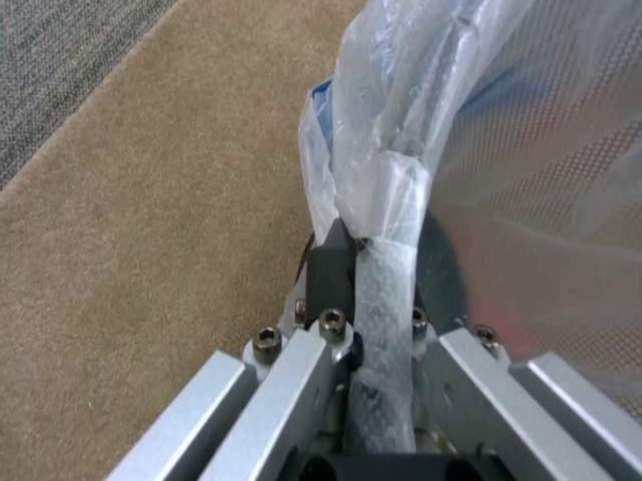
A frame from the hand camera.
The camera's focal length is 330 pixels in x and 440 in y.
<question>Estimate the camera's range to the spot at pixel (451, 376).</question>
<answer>8.5 centimeters</answer>
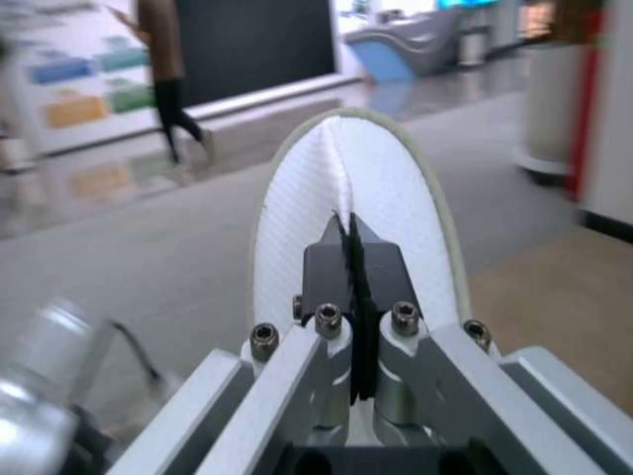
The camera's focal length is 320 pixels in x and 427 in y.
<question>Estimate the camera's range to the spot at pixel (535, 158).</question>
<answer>155.9 centimeters</answer>
